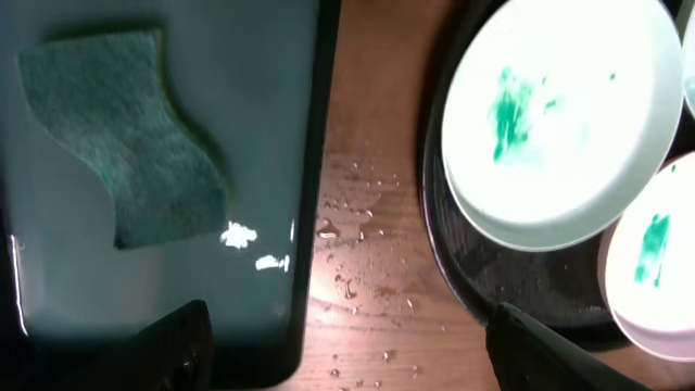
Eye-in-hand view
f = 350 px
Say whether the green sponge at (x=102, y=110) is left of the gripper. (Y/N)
Y

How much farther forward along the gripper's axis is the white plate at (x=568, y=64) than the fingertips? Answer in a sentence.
The fingertips would draw even with the white plate at (x=568, y=64) after a forward move of 189 millimeters.

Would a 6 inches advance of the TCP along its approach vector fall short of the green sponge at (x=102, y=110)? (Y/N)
N

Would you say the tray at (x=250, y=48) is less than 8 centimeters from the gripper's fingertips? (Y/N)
N

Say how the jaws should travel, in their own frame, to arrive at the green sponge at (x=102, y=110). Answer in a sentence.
Using the gripper's own axes, the move from the fingertips to the green sponge at (x=102, y=110) is 126 millimeters left, 33 millimeters up and 109 millimeters forward.

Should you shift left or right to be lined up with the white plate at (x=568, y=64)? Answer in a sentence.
Relative to my fingers, the white plate at (x=568, y=64) is on my right.

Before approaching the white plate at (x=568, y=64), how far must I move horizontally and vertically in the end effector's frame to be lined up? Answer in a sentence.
To line the gripper up with the white plate at (x=568, y=64) in its own frame, it should move 153 millimeters right and 47 millimeters up.

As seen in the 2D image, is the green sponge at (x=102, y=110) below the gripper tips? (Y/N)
N.

